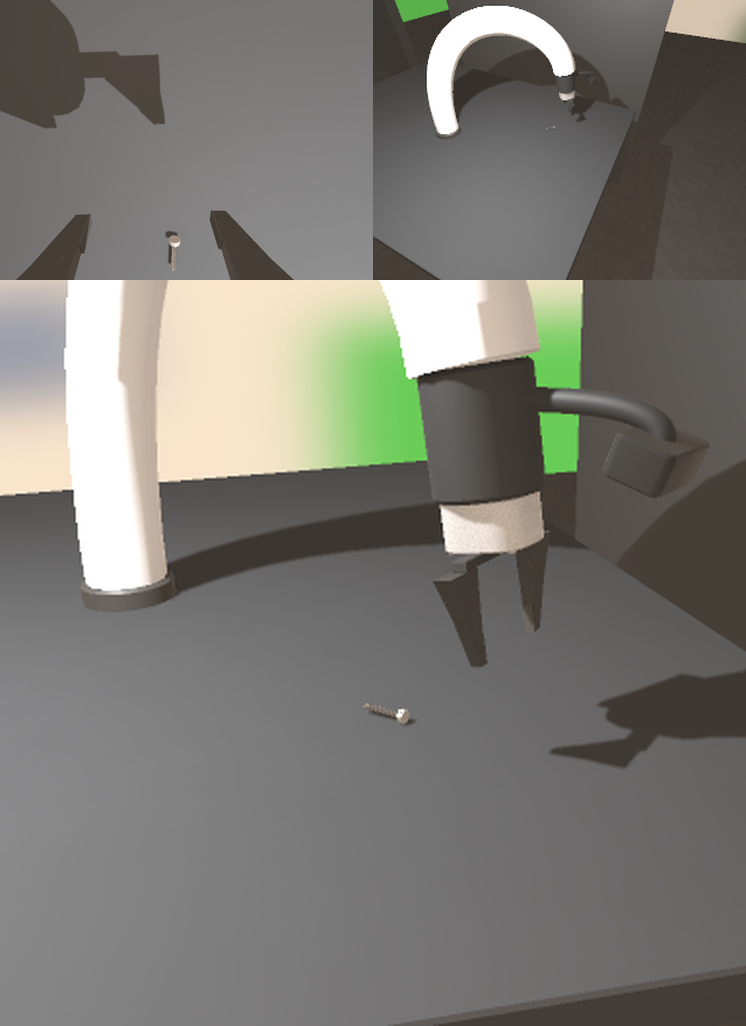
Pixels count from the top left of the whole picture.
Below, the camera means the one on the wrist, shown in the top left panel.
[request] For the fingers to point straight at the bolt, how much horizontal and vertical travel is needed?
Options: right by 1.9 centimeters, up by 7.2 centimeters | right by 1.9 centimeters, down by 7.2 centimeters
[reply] right by 1.9 centimeters, down by 7.2 centimeters
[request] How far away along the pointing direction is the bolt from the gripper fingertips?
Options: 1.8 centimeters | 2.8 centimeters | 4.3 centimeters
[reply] 4.3 centimeters
